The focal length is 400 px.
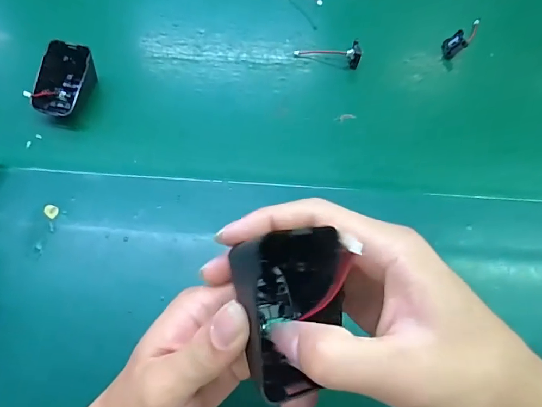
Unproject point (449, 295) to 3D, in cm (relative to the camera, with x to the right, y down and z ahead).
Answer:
(7.2, 3.7, 16.8)

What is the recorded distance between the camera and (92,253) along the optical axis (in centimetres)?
32.1

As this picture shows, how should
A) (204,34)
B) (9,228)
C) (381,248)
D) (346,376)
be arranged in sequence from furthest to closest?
(204,34) → (9,228) → (381,248) → (346,376)

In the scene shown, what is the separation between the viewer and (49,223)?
0.325m

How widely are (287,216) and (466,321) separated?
0.083 m

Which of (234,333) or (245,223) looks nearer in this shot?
(234,333)

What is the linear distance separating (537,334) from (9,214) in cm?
43.9

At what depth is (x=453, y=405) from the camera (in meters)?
0.149

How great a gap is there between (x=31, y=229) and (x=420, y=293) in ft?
0.993

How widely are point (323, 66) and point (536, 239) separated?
0.249 m

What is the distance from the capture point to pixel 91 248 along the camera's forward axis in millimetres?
322

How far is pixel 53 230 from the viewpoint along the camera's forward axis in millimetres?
323

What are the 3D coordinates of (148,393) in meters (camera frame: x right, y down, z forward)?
(-0.054, 0.084, 0.175)

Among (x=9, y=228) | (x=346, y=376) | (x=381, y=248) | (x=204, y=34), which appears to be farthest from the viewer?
(x=204, y=34)

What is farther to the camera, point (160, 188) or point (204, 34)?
point (204, 34)

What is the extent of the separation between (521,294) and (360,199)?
143 millimetres

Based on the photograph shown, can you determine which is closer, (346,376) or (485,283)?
(346,376)

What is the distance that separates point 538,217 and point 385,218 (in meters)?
0.121

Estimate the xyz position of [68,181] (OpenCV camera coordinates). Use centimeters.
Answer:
(-17.6, -1.9, 33.8)

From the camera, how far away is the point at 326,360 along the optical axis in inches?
5.85

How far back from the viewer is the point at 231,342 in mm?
164

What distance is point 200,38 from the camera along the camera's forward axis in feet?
1.430

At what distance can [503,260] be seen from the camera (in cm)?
33.9
